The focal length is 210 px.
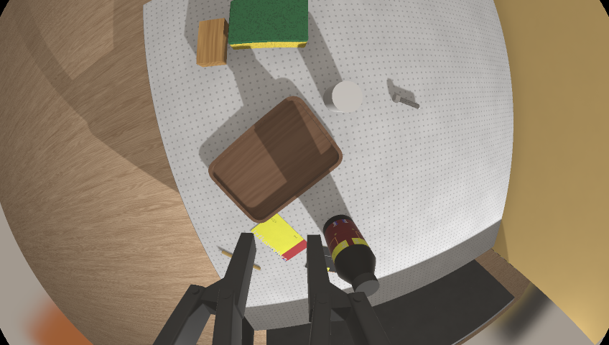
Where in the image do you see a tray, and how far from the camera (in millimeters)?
(276, 160), 291 millimeters

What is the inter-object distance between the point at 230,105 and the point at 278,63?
84 millimetres

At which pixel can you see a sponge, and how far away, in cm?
(268, 24), 21.1 cm

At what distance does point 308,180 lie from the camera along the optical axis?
0.305 metres

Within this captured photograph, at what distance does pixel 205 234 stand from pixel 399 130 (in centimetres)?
35.3

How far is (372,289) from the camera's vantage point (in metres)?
0.210

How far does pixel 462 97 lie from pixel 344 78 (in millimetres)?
234

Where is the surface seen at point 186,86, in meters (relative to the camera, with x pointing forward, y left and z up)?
(0.249, 0.165, 0.120)

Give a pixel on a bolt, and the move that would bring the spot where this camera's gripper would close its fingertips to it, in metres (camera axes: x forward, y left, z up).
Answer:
[398, 98], offset (0.156, -0.150, 0.147)

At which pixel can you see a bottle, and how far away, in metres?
[351,254], 0.238 metres

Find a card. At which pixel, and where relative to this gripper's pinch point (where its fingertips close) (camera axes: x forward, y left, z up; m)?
(280, 237), offset (0.212, 0.025, -0.064)

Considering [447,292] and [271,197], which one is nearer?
[271,197]

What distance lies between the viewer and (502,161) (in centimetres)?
34.9

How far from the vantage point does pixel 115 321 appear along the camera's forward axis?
127.2cm

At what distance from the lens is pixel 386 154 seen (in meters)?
0.310

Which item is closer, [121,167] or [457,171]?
[457,171]

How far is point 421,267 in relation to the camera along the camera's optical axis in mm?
400

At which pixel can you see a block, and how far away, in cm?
[212,42], 21.5 cm

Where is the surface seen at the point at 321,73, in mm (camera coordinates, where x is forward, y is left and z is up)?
(266, -23, 133)

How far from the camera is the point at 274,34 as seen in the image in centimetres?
21.6

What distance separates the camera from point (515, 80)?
11.01 inches

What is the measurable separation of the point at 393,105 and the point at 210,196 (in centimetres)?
30.7

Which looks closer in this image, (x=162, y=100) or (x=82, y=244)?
(x=162, y=100)
